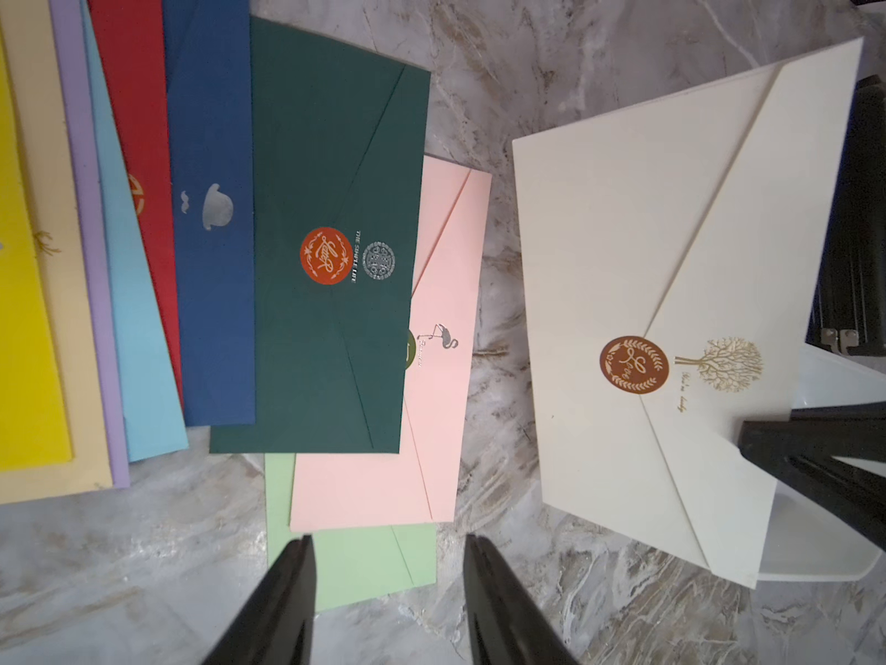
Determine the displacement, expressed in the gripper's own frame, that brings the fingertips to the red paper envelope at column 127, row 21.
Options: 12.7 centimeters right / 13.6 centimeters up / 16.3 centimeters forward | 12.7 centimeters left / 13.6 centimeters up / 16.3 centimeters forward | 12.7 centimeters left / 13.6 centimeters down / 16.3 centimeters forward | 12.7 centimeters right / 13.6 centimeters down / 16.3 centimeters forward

12.7 centimeters left / 13.6 centimeters up / 16.3 centimeters forward

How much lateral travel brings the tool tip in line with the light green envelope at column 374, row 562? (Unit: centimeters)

1.2 centimeters left.

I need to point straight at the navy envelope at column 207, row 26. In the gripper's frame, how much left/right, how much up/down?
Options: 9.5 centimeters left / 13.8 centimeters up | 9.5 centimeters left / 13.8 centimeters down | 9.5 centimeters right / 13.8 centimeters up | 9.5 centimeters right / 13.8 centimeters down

9.5 centimeters left / 13.8 centimeters up

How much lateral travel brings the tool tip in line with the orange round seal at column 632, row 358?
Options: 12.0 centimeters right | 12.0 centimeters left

12.0 centimeters right

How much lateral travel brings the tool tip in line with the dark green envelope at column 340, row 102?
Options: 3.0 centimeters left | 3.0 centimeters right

3.0 centimeters left

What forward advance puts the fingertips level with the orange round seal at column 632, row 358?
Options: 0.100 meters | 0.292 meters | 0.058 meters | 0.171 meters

0.100 meters

